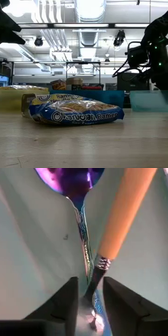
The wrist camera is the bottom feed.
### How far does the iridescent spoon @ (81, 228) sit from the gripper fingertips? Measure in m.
approx. 0.041 m

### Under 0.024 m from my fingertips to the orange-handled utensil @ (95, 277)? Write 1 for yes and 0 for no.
1

